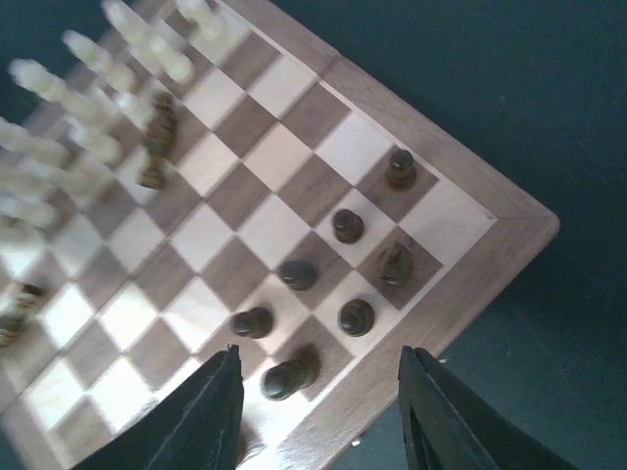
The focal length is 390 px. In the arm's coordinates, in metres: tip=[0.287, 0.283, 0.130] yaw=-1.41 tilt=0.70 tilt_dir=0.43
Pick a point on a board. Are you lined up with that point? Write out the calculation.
Board: at (290, 132)
Going straight down, the gripper lands at: (361, 345)
Gap right in the picture ~ -0.035 m
Gap up in the picture ~ 0.113 m
Picture right, in the arm's axes = (cos(yaw), sin(yaw)) = (cos(-1.41), sin(-1.41)) = (0.160, -0.987)
Picture up, in the arm's axes = (-sin(yaw), cos(yaw)) = (0.987, 0.160)
Move = gap right * picture right + gap up * picture up = -0.035 * (0.160, -0.987) + 0.113 * (0.987, 0.160) = (0.106, 0.053) m
Target = tip + move = (0.287, 0.283) + (0.106, 0.053) = (0.393, 0.336) m
Length of the move = sqrt(0.106**2 + 0.053**2) = 0.119 m
Lined up (within 0.02 m)? 0.119 >= 0.02, so no
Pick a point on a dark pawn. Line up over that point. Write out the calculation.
Dark pawn: at (347, 222)
Going straight down, the gripper lands at: (361, 345)
Gap right in the picture ~ -0.001 m
Gap up in the picture ~ 0.054 m
Picture right, in the arm's axes = (cos(yaw), sin(yaw)) = (cos(-1.41), sin(-1.41)) = (0.160, -0.987)
Picture up, in the arm's axes = (-sin(yaw), cos(yaw)) = (0.987, 0.160)
Move = gap right * picture right + gap up * picture up = -0.001 * (0.160, -0.987) + 0.054 * (0.987, 0.160) = (0.053, 0.010) m
Target = tip + move = (0.287, 0.283) + (0.053, 0.010) = (0.340, 0.293) m
Length of the move = sqrt(0.053**2 + 0.010**2) = 0.054 m
Lined up before the move (within 0.02 m)? 0.054 >= 0.02, so no
